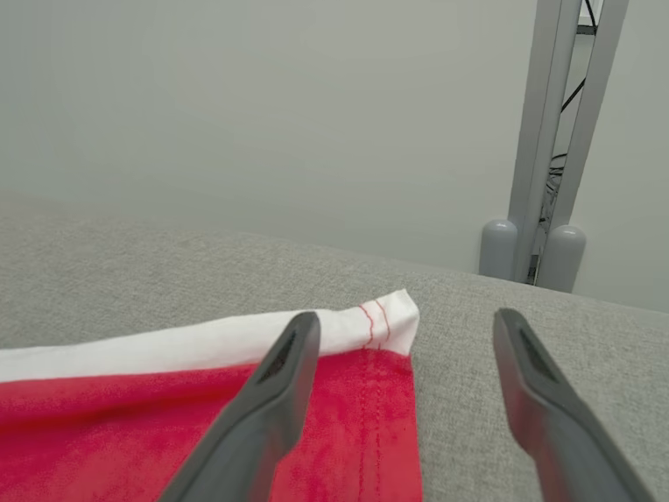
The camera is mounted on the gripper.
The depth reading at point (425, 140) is 447 mm.
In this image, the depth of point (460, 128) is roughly 422 mm.
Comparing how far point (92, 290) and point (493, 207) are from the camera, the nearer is point (92, 290).
